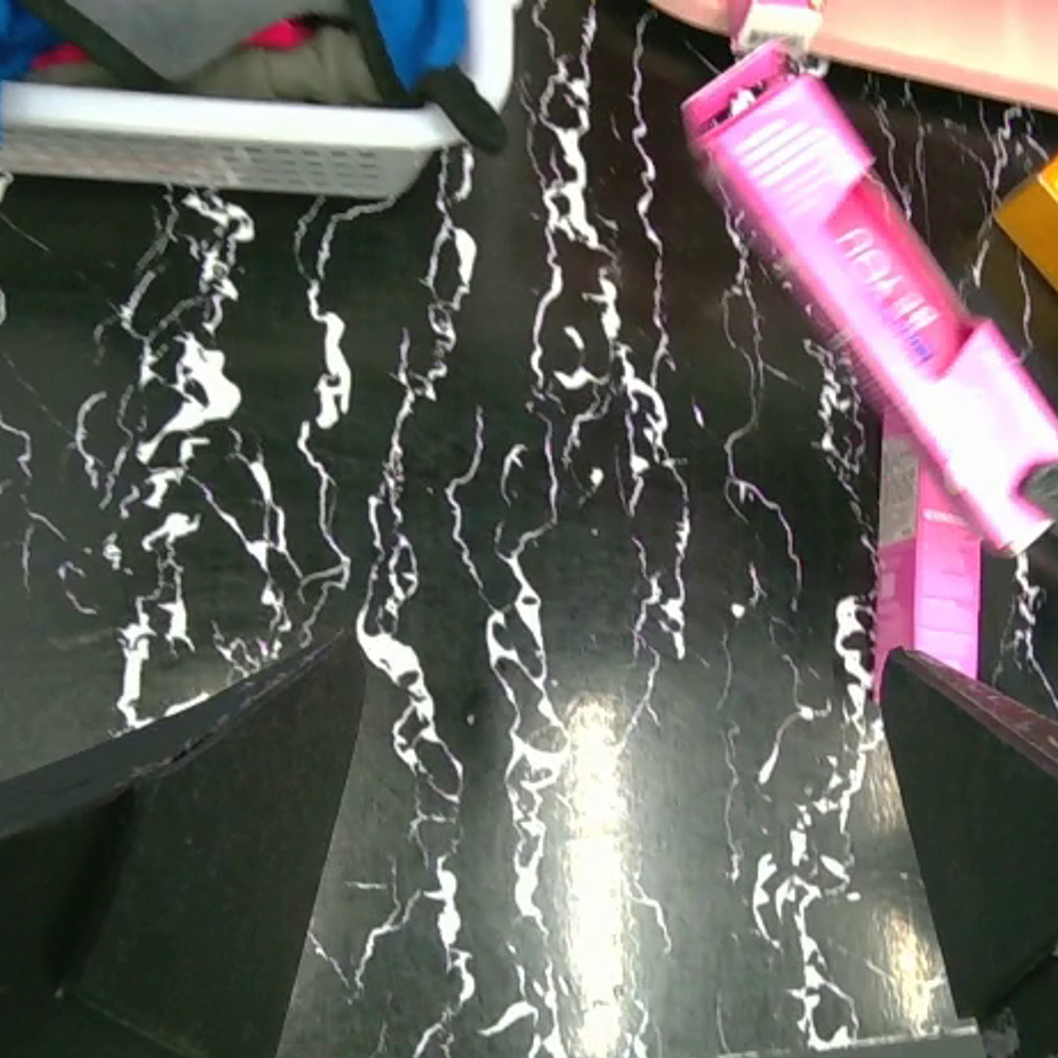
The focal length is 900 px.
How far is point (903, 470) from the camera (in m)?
0.425
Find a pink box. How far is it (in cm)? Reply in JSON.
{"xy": [768, 131], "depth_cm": 28.1}
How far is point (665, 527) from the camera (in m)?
0.418
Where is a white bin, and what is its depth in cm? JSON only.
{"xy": [275, 131], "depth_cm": 30.1}
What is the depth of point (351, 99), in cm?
32.7
